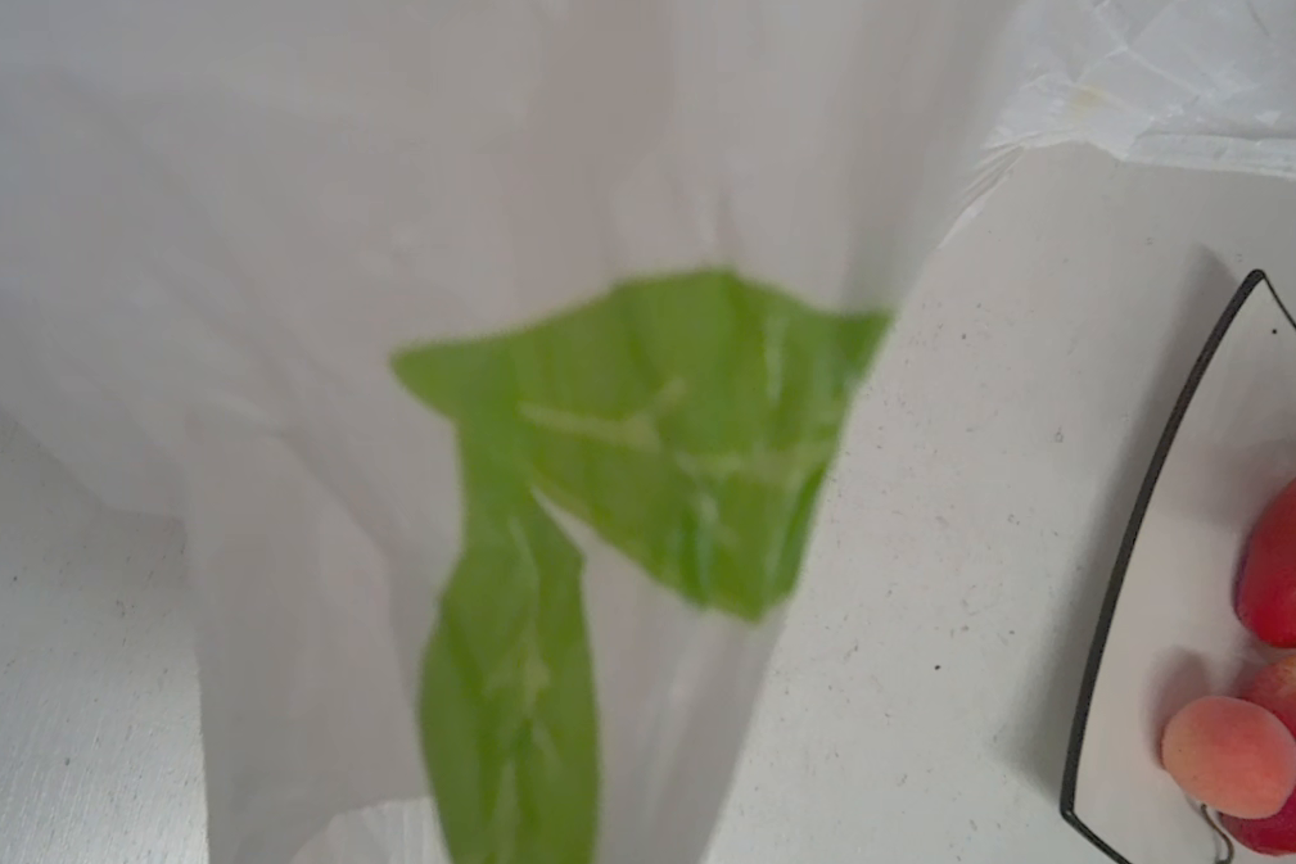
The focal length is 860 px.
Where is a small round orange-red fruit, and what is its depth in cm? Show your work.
Pixel: (1225, 751)
Edge pixels: (1208, 809), (1250, 705)
Apparent size = sqrt((1250 - 1208)^2 + (809 - 705)^2) = 112 px
Real size ≈ 3.8 cm
Distance from the camera = focal length * real size / apparent size = 860 * 3.8 / 112 = 29.2 cm
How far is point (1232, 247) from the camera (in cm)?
37.5
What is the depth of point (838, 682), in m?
0.289
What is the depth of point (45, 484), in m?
0.210
